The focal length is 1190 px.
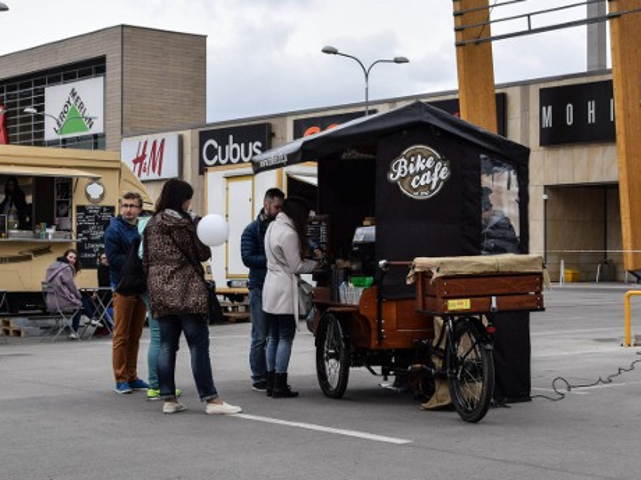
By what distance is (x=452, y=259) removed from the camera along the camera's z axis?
917cm

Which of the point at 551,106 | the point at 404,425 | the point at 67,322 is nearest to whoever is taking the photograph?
the point at 404,425

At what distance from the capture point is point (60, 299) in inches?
704

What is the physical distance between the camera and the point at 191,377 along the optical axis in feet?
40.7

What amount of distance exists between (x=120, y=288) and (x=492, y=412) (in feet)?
11.4

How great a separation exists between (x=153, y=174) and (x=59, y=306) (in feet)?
143

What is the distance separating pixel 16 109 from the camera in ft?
247

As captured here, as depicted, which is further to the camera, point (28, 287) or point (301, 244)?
point (28, 287)

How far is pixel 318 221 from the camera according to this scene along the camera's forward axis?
38.4 feet

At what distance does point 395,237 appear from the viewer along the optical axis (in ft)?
33.9

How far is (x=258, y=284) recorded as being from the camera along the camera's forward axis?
11.4 meters

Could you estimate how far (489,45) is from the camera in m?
28.6

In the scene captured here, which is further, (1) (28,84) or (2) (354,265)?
(1) (28,84)

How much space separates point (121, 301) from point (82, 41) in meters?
58.9

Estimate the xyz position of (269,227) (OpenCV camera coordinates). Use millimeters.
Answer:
(-458, -113, 10727)

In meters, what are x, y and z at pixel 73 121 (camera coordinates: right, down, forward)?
(-14.42, -6.91, 69.15)

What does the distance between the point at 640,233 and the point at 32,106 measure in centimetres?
5247

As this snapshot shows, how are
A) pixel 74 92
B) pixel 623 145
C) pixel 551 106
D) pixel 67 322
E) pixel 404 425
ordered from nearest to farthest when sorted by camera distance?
pixel 404 425, pixel 67 322, pixel 623 145, pixel 551 106, pixel 74 92

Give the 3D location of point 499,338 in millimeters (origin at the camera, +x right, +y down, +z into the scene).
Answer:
(1503, 831, 10051)

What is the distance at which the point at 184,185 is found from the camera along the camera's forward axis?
9647 mm

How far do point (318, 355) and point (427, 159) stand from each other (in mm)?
2035

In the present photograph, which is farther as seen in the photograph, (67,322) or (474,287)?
(67,322)

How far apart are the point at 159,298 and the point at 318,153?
188 centimetres
